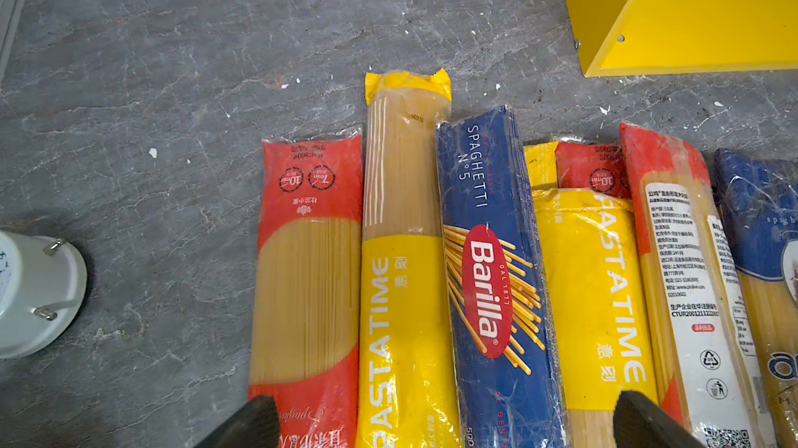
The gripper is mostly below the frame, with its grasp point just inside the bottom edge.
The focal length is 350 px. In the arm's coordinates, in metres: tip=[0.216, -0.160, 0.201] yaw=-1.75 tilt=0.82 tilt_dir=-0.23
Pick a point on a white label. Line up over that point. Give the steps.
White label: pixel (709, 380)
Spot straight below the gripper: (431, 381)
Gap right in the picture ≈ 0.171 m
Gap up in the picture ≈ 0.000 m
Picture right, in the arm's axes = (cos(yaw), sin(yaw)) = (cos(-1.75), sin(-1.75)) = (-0.178, -0.984)
Picture up, in the arm's axes = (-sin(yaw), cos(yaw)) = (0.984, -0.178)
Move = gap right × picture right + gap up × picture up = 0.171 × (-0.178, -0.984) + 0.000 × (0.984, -0.178) = (-0.030, -0.168) m
Target = tip + move = (0.216, -0.160) + (-0.030, -0.168) = (0.186, -0.328) m
Length of the move = √((-0.030)² + (-0.168)²) = 0.171 m
Lined up before moving (within 0.02 m)? 0.171 ≥ 0.02, so no
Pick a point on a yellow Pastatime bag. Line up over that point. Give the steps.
Yellow Pastatime bag: pixel (585, 220)
Spot straight below the gripper: (431, 381)
Gap right in the picture ≈ 0.115 m
Gap up in the picture ≈ 0.105 m
Picture right, in the arm's axes = (cos(yaw), sin(yaw)) = (cos(-1.75), sin(-1.75)) = (-0.178, -0.984)
Picture up, in the arm's axes = (-sin(yaw), cos(yaw)) = (0.984, -0.178)
Move = gap right × picture right + gap up × picture up = 0.115 × (-0.178, -0.984) + 0.105 × (0.984, -0.178) = (0.083, -0.132) m
Target = tip + move = (0.216, -0.160) + (0.083, -0.132) = (0.299, -0.292) m
Length of the move = √(0.083² + (-0.132)²) = 0.156 m
Lined up before moving (within 0.02 m)? 0.156 ≥ 0.02, so no
